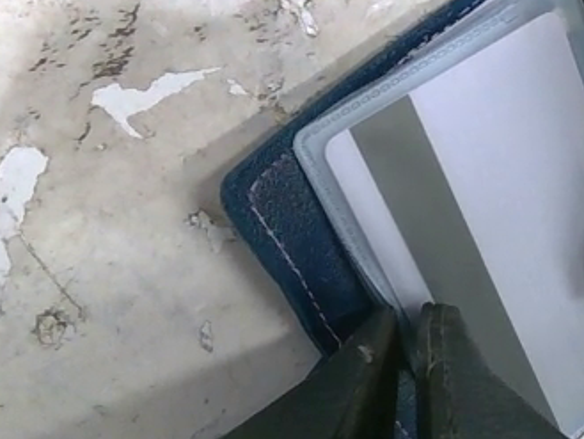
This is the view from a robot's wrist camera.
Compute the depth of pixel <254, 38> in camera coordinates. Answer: 14 centimetres
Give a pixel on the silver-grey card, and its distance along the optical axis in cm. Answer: <520, 198>, 15 centimetres
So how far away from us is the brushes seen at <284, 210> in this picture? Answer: Brushes not visible
